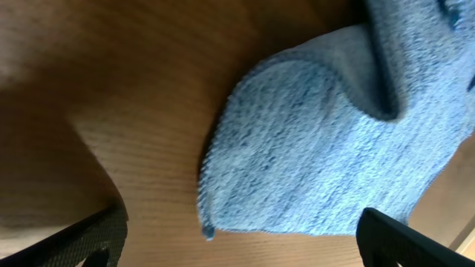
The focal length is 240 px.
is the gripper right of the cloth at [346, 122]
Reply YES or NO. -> NO
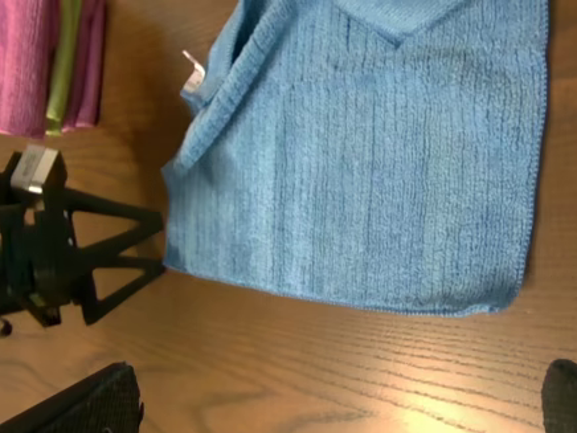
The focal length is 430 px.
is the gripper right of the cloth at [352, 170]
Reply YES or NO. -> NO
